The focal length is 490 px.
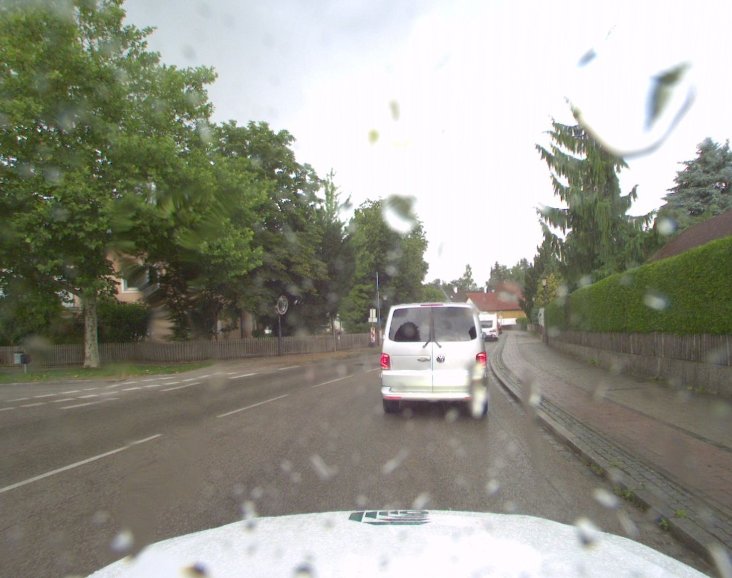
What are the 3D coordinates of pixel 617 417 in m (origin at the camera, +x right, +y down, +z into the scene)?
(3.68, 1.86, 6.90)

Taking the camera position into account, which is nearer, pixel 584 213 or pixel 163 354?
pixel 584 213

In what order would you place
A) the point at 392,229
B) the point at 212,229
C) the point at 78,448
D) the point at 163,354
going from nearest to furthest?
1. the point at 78,448
2. the point at 212,229
3. the point at 163,354
4. the point at 392,229

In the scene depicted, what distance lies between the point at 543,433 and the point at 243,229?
15.7 metres

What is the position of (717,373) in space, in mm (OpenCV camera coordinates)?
(6143, 1464, 8224)

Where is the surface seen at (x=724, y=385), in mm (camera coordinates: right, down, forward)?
(6082, 1619, 7972)

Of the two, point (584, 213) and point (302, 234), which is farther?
point (302, 234)

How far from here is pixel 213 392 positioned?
12385mm

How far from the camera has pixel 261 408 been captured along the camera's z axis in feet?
31.0

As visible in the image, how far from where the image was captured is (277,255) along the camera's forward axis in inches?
898

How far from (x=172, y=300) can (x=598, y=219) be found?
17.8 m

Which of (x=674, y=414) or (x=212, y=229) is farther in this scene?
(x=212, y=229)

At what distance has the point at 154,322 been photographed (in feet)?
86.5

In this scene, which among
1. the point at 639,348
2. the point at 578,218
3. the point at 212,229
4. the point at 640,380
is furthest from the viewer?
the point at 578,218

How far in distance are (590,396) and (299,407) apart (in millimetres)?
5552

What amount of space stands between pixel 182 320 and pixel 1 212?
1031 centimetres

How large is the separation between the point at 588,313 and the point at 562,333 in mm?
6559

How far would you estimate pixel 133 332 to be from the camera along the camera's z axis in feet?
81.5

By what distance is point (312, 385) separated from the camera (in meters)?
13.3

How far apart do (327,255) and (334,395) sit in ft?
54.5

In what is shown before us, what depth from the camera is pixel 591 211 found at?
59.5 feet

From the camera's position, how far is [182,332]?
2500 centimetres

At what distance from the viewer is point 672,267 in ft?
32.6
